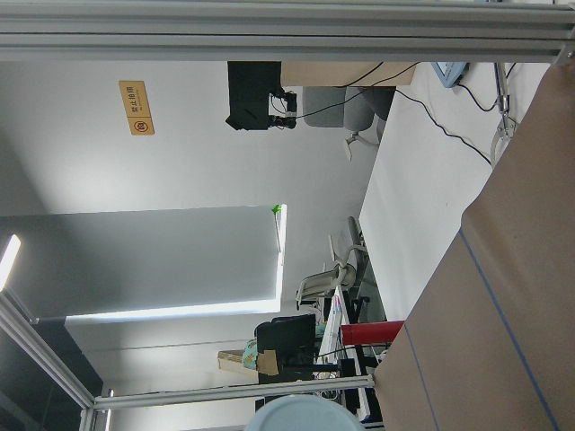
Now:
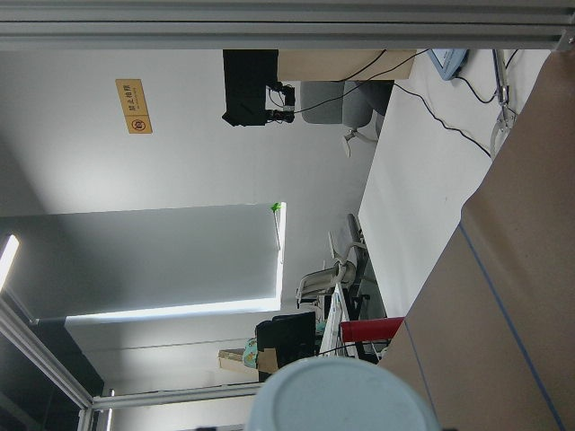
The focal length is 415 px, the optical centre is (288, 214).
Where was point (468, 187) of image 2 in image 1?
[468, 193]
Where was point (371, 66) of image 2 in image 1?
[372, 74]
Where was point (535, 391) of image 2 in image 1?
[533, 397]
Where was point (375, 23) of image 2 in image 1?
[379, 37]
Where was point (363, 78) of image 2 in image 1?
[365, 84]
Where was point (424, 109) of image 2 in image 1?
[425, 115]
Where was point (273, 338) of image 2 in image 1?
[273, 339]
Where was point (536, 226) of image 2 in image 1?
[535, 235]
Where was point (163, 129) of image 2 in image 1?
[166, 131]
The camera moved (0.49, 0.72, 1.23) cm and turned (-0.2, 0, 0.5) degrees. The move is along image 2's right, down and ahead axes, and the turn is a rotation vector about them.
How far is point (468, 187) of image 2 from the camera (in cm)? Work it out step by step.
Match in image 1: (468, 193)
Lens distortion: small
Without the rotation = (468, 193) rotated by (0.2, 0, -0.5) degrees = (468, 190)
Shift in y = 190 - 187 = 3 px, too small to triangulate
Depth by eye ≈ 95.3 cm
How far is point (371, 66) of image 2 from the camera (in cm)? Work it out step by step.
Match in image 1: (372, 74)
Lens distortion: small
Without the rotation = (372, 74) rotated by (0.2, 0, -0.5) degrees = (371, 72)
Shift in y = 72 - 66 = 6 px, too small to triangulate
Depth by eye ≈ 119.6 cm
